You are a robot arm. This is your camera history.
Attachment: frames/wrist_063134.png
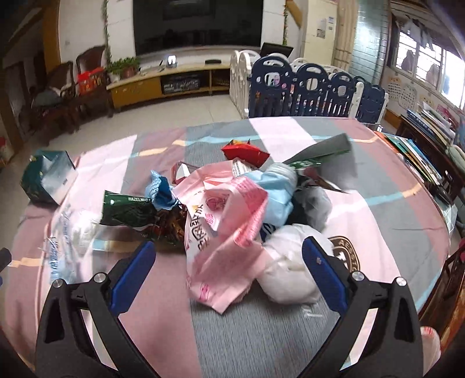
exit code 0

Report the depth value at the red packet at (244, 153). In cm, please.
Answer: 24.7 centimeters.
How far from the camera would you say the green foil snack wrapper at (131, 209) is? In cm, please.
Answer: 15.0 centimeters.
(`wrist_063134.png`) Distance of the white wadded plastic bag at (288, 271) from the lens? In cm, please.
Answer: 12.4 centimeters.
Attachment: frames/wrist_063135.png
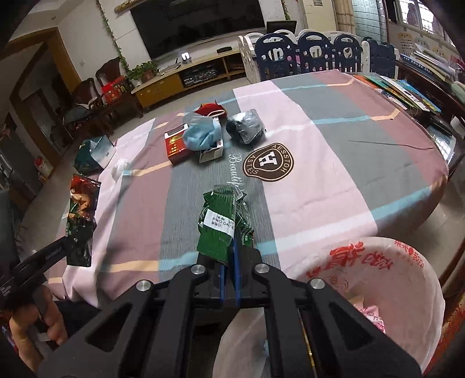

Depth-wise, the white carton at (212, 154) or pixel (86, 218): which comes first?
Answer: Pixel (86, 218).
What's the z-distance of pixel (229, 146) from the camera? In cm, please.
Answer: 32.3 centimeters.
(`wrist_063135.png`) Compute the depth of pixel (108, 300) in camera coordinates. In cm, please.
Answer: 17.8 centimeters.
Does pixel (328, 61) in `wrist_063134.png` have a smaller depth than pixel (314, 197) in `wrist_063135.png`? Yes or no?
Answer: No.
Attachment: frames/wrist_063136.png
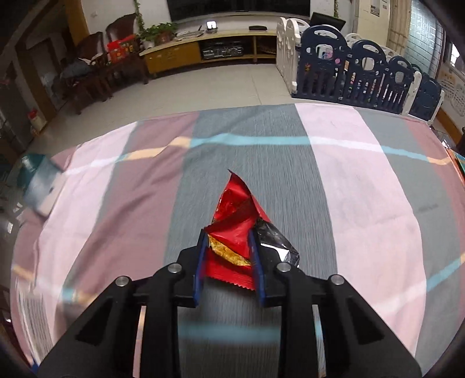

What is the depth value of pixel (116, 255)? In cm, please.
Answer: 14.3 centimeters.
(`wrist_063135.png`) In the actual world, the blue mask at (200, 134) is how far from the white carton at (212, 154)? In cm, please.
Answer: 4.0 centimeters.
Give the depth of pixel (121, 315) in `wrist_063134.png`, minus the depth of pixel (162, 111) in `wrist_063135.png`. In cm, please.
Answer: -181.5 centimeters.
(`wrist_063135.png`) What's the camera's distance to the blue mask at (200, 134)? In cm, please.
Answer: 28.2 centimeters.
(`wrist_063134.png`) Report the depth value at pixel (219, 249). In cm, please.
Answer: 12.0 centimeters.
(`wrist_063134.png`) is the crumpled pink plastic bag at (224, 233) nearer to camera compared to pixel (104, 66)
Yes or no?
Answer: Yes.
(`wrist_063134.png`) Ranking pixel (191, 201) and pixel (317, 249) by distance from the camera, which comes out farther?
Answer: Pixel (191, 201).
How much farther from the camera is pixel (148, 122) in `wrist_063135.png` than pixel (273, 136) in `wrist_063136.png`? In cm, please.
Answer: 32.1 centimeters.
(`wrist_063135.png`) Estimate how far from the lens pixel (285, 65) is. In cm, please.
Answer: 119.9 centimeters.
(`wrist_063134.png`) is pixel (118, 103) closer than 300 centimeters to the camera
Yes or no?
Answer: Yes.
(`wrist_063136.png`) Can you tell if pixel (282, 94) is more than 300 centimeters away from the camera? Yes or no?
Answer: No.
